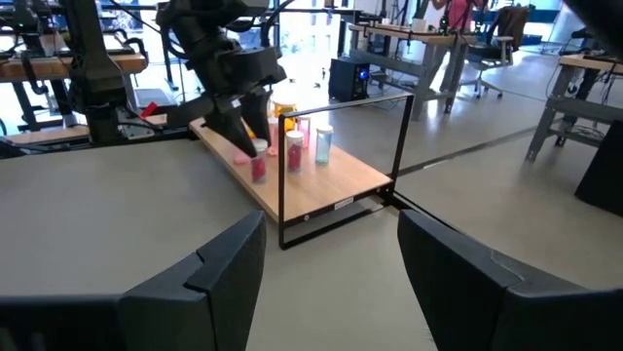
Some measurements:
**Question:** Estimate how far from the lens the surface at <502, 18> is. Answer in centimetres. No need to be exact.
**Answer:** 345 cm

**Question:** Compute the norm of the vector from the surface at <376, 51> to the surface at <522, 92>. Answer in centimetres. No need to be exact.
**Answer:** 215 cm

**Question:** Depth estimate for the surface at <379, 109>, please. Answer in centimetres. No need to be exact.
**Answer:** 364 cm

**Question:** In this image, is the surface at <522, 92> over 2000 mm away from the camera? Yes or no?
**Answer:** yes

